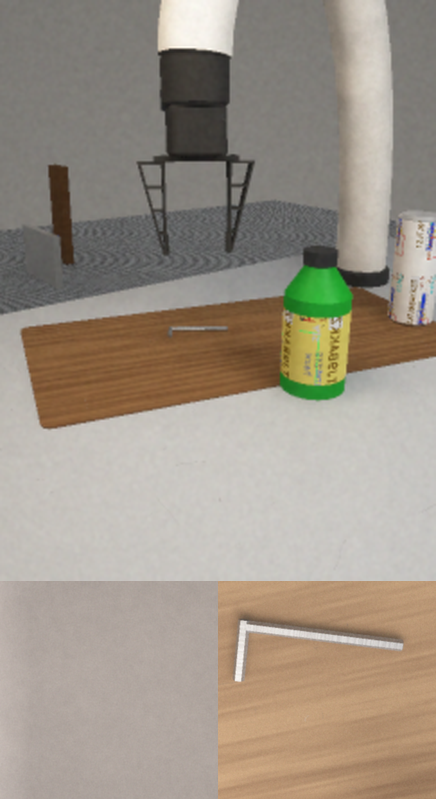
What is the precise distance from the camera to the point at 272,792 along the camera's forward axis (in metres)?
0.272

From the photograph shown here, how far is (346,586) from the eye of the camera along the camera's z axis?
246mm

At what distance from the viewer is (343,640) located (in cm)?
24.8

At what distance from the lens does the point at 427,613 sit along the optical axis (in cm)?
25.1

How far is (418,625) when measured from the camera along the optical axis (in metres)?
0.252

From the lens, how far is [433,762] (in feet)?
0.886

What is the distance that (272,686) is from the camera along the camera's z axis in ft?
0.845

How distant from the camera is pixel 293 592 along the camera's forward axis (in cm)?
24.6
